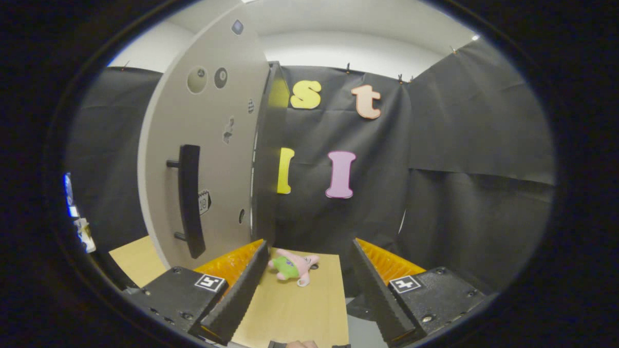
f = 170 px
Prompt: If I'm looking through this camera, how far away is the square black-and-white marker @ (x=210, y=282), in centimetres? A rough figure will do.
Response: 6 centimetres, roughly.

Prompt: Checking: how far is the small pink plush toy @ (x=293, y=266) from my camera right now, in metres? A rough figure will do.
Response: 0.62 metres, roughly.

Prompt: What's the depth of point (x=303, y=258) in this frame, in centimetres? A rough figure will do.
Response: It's 69 centimetres away.

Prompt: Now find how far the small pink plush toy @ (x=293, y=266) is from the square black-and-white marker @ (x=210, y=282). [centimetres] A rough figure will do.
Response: It comes to 68 centimetres.

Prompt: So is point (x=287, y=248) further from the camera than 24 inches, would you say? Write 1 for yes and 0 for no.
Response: 1

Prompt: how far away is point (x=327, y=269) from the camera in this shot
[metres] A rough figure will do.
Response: Close to 0.71 metres.

